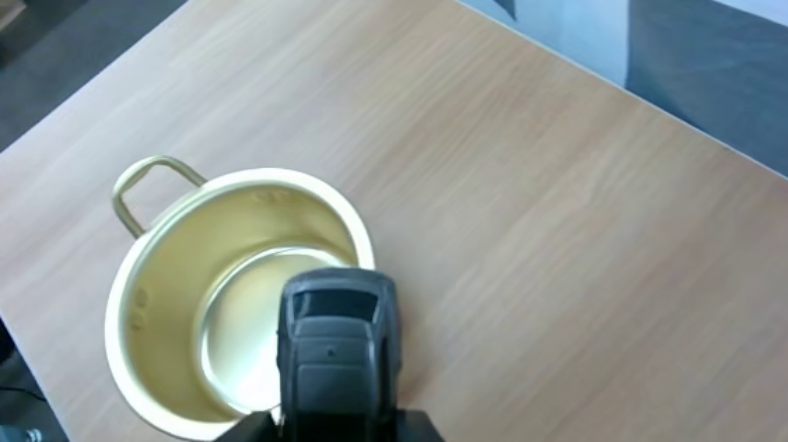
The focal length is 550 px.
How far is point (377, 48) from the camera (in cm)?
45.8
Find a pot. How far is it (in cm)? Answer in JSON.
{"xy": [158, 273], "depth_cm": 35.1}
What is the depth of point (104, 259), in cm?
43.5
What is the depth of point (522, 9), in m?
0.48
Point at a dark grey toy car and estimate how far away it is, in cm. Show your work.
Pixel: (338, 392)
Edge pixels: (282, 414), (392, 414)
Span in the image = 392 − 282 = 110 px
Actual span ≈ 2.2 cm
Depth = focal length × actual span ÷ span in the image = 550 × 2.2 ÷ 110 = 11.0 cm
